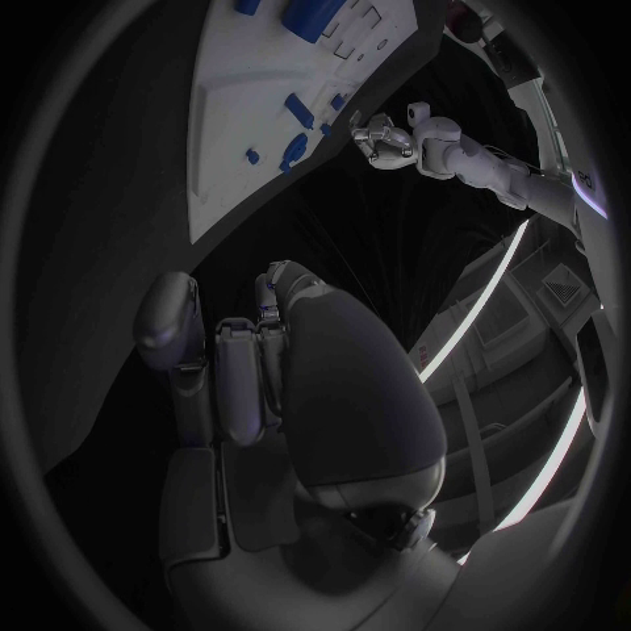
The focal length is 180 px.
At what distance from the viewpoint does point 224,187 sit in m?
0.210

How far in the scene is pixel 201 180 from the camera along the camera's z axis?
0.478ft

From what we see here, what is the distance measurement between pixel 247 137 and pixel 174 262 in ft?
0.661

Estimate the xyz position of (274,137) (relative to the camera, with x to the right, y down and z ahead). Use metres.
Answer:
(-0.052, -0.203, 0.204)

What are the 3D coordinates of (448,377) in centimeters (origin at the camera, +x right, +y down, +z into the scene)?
(164.9, 60.5, 169.2)

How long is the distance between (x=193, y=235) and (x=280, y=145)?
18.6cm

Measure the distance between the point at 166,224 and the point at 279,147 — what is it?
8.01 inches

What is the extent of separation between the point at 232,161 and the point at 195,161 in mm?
53

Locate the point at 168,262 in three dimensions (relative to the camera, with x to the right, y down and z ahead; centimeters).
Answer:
(-22.3, -6.6, 22.5)

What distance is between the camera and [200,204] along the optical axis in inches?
7.48

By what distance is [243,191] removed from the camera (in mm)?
276

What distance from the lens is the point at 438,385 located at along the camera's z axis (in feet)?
5.757

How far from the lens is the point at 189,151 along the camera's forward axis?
117 millimetres

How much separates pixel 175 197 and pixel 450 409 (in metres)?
2.671

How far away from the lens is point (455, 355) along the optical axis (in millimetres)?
1731

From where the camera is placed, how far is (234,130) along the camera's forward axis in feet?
0.418

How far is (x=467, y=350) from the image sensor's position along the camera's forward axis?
64.82 inches
